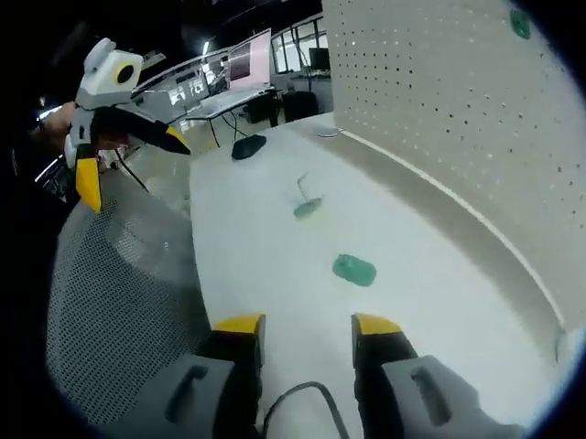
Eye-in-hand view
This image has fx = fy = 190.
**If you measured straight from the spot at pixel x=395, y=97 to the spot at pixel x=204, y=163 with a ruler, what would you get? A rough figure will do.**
about 458 mm

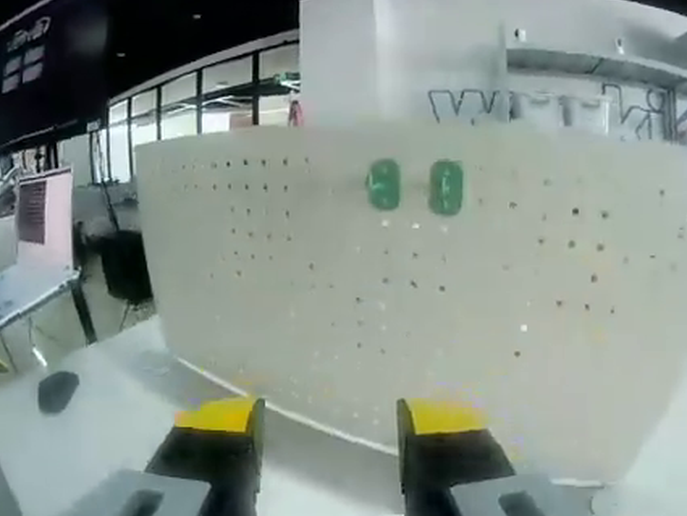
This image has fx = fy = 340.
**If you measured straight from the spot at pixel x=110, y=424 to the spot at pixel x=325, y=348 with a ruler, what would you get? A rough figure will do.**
about 339 mm

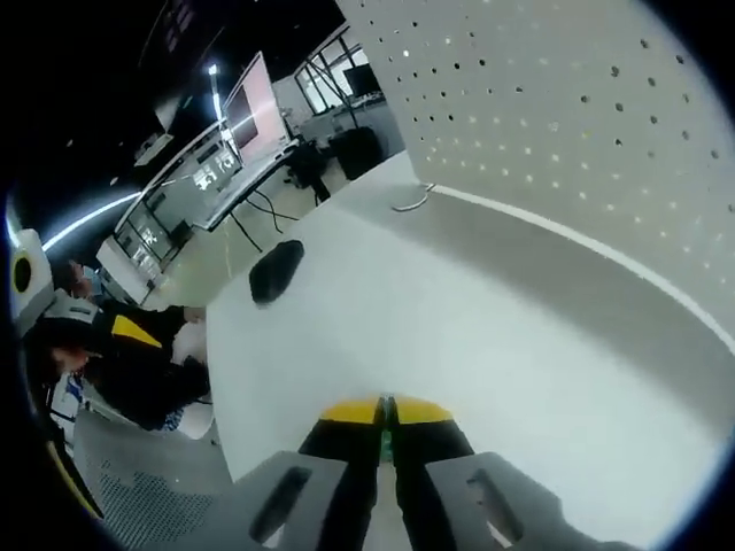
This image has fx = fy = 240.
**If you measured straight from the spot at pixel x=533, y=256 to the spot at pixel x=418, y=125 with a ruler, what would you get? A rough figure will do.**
about 182 mm

